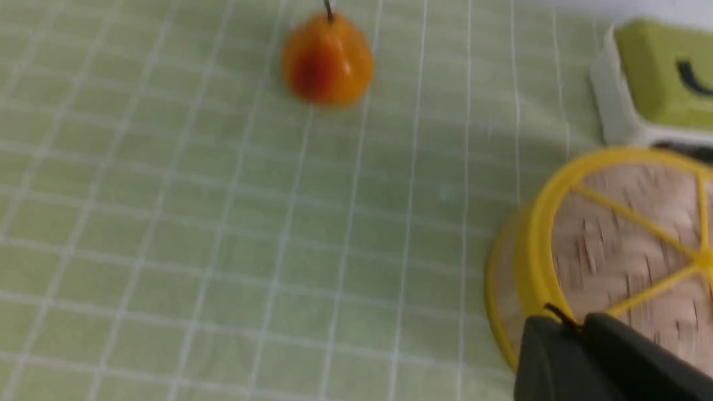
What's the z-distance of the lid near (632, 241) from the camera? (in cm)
38.4 cm
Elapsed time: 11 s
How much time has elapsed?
11 seconds
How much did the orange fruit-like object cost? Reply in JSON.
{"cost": null, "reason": "can't tell from the photo"}
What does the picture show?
A green surface with a grid of pale lines holds an orange fruit-like object, a round yellow-rimmed woven item and a green and white item, with a dark gripper at the lower right.
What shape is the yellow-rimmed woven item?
Round, like a short cylinder
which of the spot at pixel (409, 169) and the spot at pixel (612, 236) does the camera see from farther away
the spot at pixel (409, 169)
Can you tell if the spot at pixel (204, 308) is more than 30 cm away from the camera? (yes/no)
yes
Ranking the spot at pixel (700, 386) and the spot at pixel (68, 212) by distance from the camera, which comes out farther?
the spot at pixel (68, 212)
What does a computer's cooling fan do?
It moves air to carry heat away from the computer's parts.
